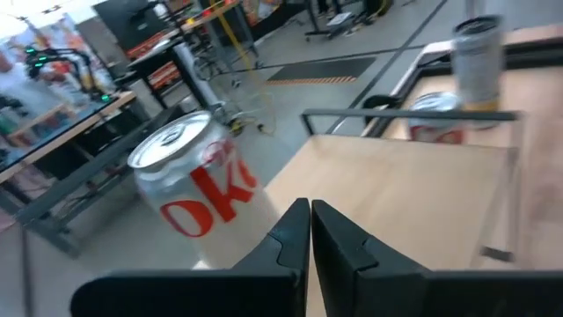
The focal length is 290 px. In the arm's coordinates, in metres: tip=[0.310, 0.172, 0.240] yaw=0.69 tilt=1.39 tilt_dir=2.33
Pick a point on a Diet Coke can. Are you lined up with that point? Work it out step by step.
Diet Coke can: at (190, 190)
Where the gripper would land, going straight down: below the image
Offset right in the image ≈ -0.063 m
Offset up in the image ≈ 0.039 m
Image right, in the arm's axes = (cos(yaw), sin(yaw)) = (cos(0.69), sin(0.69)) = (0.771, 0.637)
Image up, in the arm's axes = (-sin(yaw), cos(yaw)) = (-0.637, 0.771)
Move = offset right * image right + offset up * image up = -0.063 * (0.771, 0.637) + 0.039 * (-0.637, 0.771) = (-0.073, -0.010) m
Target = tip + move = (0.310, 0.172) + (-0.073, -0.010) = (0.237, 0.162) m
Length of the move = sqrt((-0.073)^2 + (-0.010)^2) = 0.074 m
Lined up (within 0.02 m)? 0.074 >= 0.02, so no
